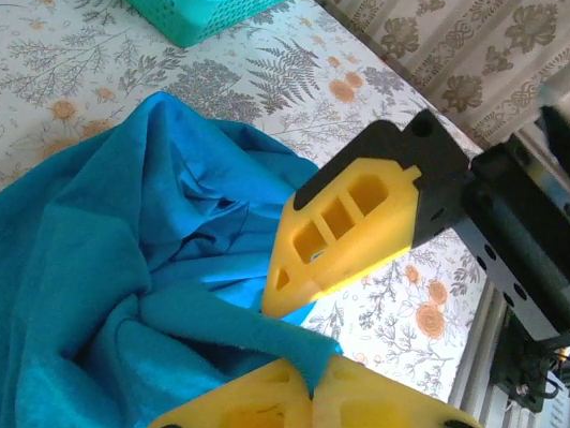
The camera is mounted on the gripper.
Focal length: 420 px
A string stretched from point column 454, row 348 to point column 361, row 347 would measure 12.4 cm.
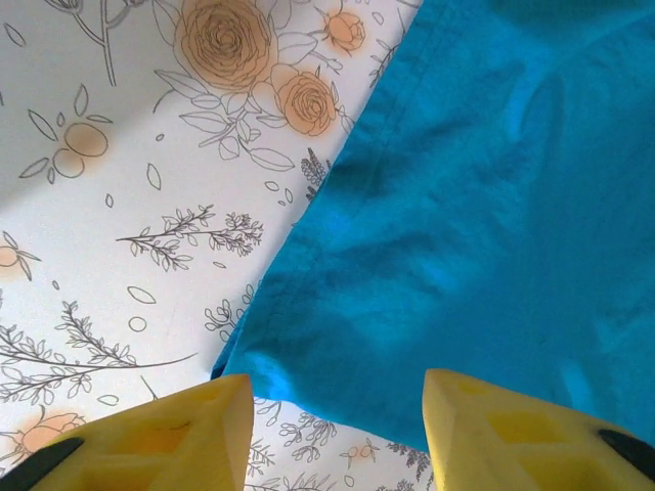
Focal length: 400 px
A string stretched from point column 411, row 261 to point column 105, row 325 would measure 14.5 cm.
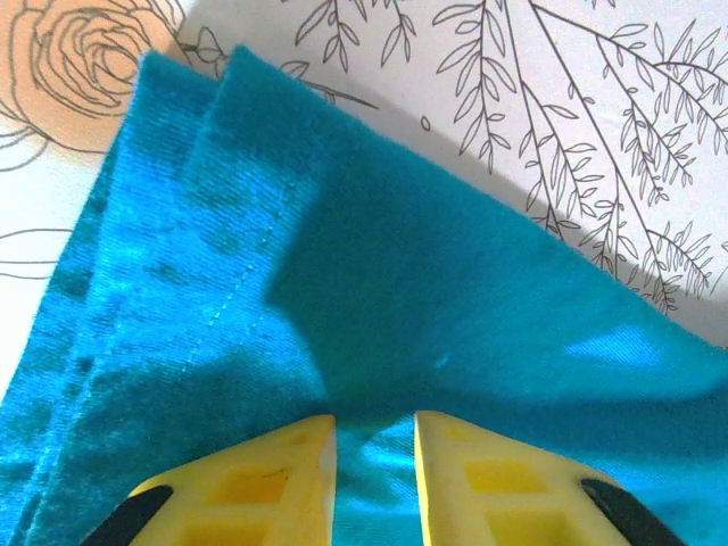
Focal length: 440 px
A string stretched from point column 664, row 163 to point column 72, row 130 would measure 12.4 cm.
